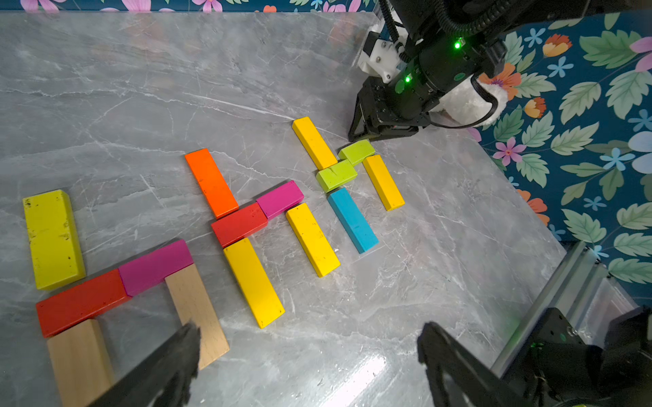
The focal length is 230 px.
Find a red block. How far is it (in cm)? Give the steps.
Pixel: (85, 301)
Endpoints: (74, 287), (88, 318)
Size in pixels = √((88 - 74)² + (318 - 287)²) = 34 px
Actual size ≈ 3.0 cm
Distance = focal length · actual size / size in pixels = 230 · 3.0 / 34 = 20.3 cm
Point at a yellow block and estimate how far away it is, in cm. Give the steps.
Pixel: (315, 245)
Endpoints: (294, 207), (330, 271)
Size in pixels = √((330 - 294)² + (271 - 207)²) = 73 px
Actual size ≈ 9.0 cm
Distance = focal length · actual size / size in pixels = 230 · 9.0 / 73 = 28.4 cm
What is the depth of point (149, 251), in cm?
24.6
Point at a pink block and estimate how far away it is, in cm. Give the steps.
Pixel: (146, 272)
Endpoints: (149, 253), (162, 281)
Size in pixels = √((162 - 149)² + (281 - 253)²) = 31 px
Actual size ≈ 3.1 cm
Distance = focal length · actual size / size in pixels = 230 · 3.1 / 31 = 23.0 cm
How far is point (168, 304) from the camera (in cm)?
23.2
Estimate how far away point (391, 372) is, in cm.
26.9
